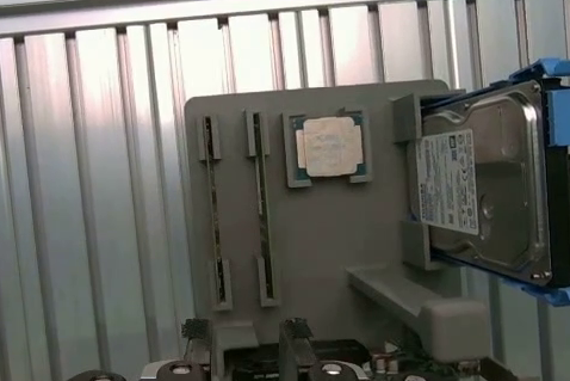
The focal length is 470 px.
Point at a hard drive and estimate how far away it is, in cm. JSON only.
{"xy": [499, 203], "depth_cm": 25.0}
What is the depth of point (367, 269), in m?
0.365
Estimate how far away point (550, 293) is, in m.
0.227
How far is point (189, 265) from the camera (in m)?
0.371
